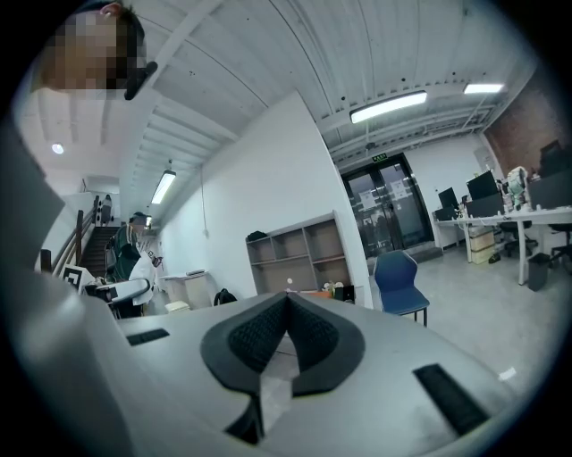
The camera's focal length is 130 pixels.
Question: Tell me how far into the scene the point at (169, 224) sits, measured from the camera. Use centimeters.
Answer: Estimated at 298.8 cm.

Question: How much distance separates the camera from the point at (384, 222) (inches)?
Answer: It's about 117.1 in away.

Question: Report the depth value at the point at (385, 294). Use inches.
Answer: The camera is 42.4 in from the point at (385, 294).

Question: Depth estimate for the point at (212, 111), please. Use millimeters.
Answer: I'd estimate 1219 mm.

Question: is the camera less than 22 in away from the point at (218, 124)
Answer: No.

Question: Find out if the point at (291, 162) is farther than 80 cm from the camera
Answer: Yes.

